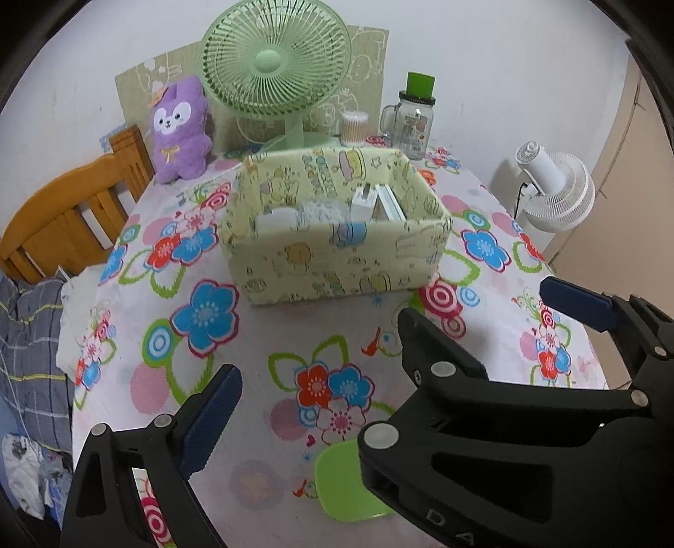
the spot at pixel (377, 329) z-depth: 9.8 inches.
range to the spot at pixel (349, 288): 9.9 inches.
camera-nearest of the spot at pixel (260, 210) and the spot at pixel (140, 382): The spot at pixel (140, 382).
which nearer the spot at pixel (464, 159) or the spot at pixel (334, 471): The spot at pixel (334, 471).
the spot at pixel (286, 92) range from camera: 10.6 inches.
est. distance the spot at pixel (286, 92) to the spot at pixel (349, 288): 11.2 inches.
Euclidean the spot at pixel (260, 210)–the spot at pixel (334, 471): 11.6 inches.
